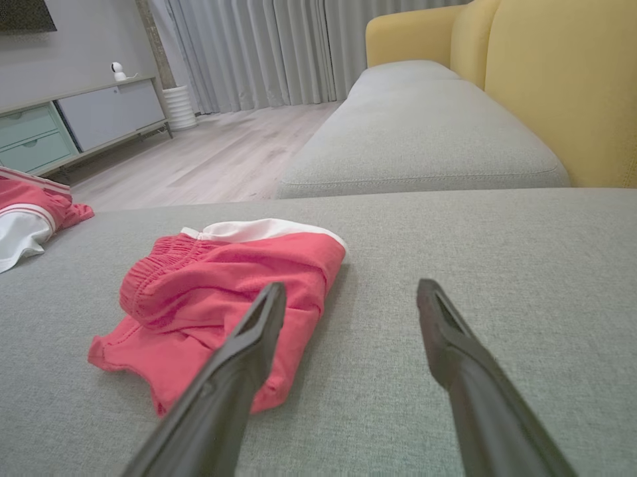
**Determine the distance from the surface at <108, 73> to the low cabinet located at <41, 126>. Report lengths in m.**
1.08 m

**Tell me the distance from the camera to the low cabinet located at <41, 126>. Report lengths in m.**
1.99 m

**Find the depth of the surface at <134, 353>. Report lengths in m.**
0.20 m

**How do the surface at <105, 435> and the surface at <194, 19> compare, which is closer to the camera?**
the surface at <105, 435>

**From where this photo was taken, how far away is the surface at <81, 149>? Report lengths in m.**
2.21 m

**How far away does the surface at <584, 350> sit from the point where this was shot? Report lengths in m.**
0.18 m

